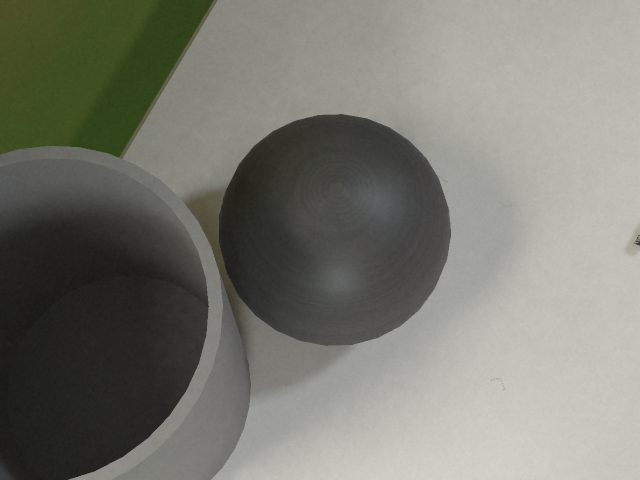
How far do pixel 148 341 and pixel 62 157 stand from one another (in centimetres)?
9.9

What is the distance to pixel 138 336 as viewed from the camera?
305 millimetres

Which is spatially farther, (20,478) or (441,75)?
(441,75)

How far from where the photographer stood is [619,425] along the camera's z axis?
0.990 ft

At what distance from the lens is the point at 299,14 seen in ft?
1.130

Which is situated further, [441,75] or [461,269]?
[441,75]

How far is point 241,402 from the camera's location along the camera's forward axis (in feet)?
0.908

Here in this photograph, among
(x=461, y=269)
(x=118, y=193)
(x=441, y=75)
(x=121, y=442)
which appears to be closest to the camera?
(x=118, y=193)

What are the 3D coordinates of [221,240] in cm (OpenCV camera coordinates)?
(-2.8, 0.0, 27.6)

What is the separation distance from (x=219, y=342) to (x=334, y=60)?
6.23 inches

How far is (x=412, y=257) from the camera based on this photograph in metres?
0.260

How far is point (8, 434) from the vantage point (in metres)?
0.290

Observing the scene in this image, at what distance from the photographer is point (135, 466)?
199 mm

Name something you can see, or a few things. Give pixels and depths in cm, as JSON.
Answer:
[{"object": "ball", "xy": [334, 229], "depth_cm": 25.2}]

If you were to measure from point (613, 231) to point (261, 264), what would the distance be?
0.127 meters

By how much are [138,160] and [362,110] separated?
7.7 centimetres

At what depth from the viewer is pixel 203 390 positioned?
0.672 feet

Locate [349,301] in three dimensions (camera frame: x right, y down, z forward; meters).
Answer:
(0.008, 0.016, 0.258)
